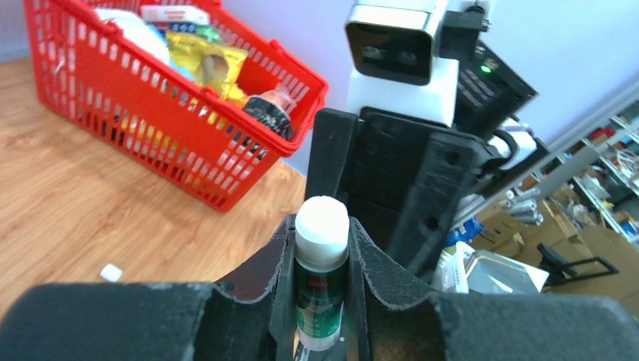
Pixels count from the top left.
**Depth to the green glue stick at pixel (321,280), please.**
Roughly 10.8 cm

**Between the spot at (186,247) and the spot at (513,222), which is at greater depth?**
The spot at (513,222)

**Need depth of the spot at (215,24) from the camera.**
Roughly 69.3 cm

